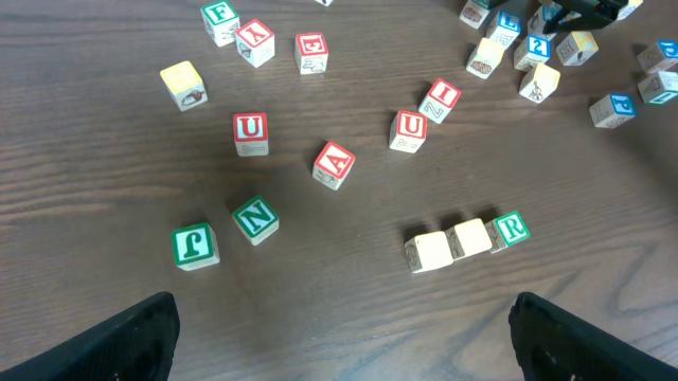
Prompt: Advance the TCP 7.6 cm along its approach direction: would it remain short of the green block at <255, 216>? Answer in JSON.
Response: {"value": true}

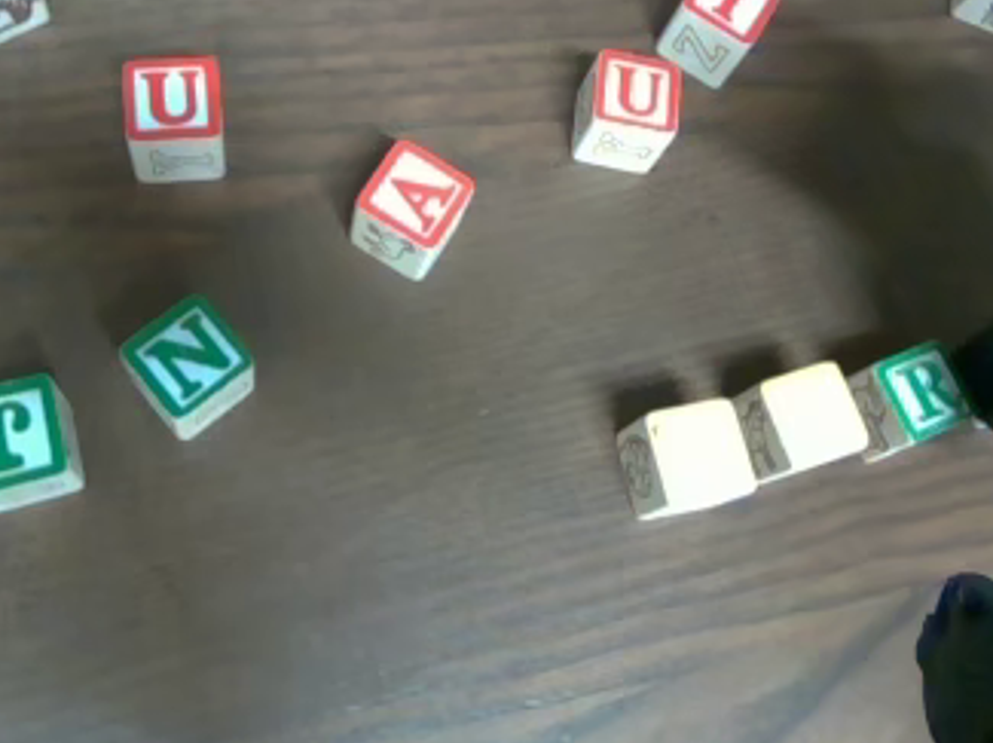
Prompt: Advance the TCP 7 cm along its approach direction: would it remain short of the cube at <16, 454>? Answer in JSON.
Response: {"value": true}

